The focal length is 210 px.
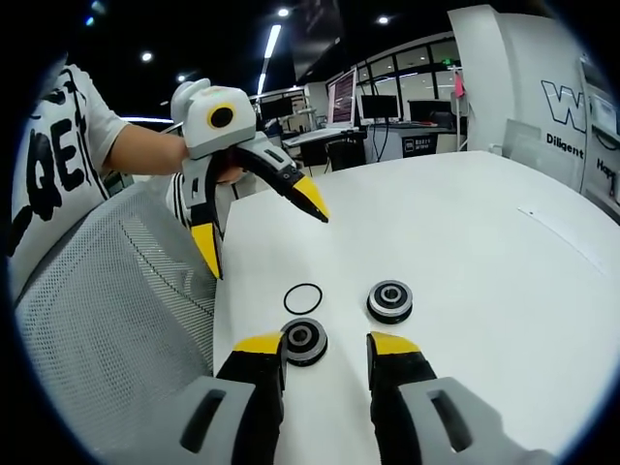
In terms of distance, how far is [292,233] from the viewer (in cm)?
33.8

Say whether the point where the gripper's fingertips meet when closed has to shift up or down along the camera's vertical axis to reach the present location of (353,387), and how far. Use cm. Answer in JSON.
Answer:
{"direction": "down", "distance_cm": 5.4}

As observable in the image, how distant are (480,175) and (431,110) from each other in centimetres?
274.1

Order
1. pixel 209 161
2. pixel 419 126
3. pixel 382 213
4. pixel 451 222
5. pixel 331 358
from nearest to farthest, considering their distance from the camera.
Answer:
pixel 331 358 → pixel 209 161 → pixel 451 222 → pixel 382 213 → pixel 419 126

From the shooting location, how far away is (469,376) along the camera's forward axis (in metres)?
0.104

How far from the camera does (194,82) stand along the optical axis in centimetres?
13.4

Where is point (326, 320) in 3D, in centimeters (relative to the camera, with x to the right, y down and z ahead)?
(0.8, 7.9, 19.0)

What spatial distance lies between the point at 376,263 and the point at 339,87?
2.596 feet

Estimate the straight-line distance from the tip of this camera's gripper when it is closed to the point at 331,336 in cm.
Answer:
5.6

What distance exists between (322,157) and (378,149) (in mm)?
1444

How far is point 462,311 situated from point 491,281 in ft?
0.216

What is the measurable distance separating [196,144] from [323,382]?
238 mm

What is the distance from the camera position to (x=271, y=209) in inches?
17.31

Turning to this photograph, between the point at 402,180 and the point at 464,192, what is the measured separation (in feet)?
0.522

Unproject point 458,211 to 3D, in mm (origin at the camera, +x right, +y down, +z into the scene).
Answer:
(254, -49, 310)

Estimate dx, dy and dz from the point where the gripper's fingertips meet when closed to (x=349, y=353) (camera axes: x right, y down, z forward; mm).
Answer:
(22, 36, 30)

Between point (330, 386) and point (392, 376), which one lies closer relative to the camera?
point (392, 376)

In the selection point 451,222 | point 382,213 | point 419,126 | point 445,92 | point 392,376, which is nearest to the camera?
point 392,376

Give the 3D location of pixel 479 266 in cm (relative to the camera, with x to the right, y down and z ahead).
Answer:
(20.0, 3.5, 19.8)

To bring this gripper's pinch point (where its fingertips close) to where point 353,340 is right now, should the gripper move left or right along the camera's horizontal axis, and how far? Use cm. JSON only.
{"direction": "right", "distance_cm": 2.6}

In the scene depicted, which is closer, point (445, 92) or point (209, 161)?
point (209, 161)

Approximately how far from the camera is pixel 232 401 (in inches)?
1.85

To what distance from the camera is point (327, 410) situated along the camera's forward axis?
115 millimetres

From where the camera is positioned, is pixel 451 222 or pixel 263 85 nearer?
pixel 451 222

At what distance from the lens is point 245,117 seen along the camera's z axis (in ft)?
0.552

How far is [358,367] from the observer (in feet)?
0.466

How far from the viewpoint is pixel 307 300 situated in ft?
0.704
